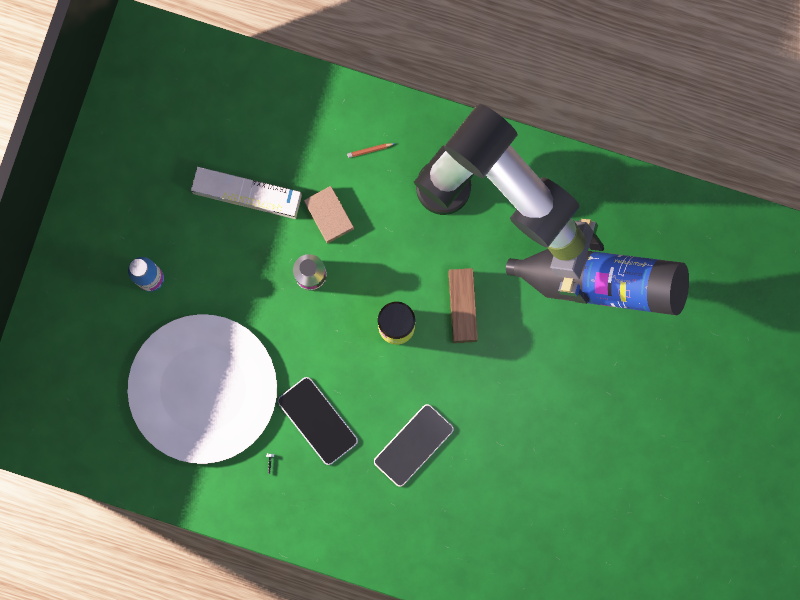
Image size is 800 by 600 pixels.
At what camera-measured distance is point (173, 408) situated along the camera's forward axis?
11.026 feet

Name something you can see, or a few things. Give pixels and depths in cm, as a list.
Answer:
- box [329,214]: 337.5 cm
- bottle [613,280]: 308.3 cm

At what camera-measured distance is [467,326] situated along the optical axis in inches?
131.10

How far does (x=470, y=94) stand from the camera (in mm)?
4110

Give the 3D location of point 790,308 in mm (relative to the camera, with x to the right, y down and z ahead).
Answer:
(707, 15, 3381)

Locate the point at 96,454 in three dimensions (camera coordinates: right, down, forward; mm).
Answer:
(-545, 278, 3356)

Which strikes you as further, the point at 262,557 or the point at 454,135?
the point at 262,557

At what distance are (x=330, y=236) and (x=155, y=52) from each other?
47.5 centimetres

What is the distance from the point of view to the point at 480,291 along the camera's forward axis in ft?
11.109

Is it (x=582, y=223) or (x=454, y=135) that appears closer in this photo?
(x=454, y=135)

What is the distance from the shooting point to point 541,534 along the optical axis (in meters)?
3.339

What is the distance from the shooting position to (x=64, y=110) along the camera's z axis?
330.7 centimetres

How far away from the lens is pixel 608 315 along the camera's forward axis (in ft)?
11.091

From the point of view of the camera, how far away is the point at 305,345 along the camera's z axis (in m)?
3.376

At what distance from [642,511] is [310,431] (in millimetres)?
612

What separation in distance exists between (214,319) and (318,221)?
0.845ft

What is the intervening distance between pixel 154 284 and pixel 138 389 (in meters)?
0.193
